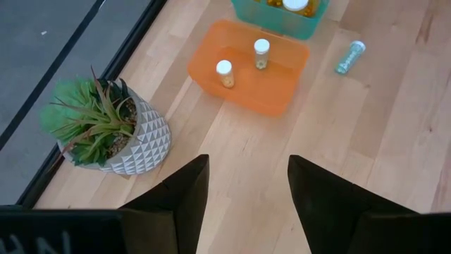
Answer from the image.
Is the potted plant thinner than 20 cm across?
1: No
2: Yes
2
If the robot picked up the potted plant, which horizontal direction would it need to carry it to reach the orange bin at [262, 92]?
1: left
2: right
2
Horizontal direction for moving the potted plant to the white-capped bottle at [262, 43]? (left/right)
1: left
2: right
2
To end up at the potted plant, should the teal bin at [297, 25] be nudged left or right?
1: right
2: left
2
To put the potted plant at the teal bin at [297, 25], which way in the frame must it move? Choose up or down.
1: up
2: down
1
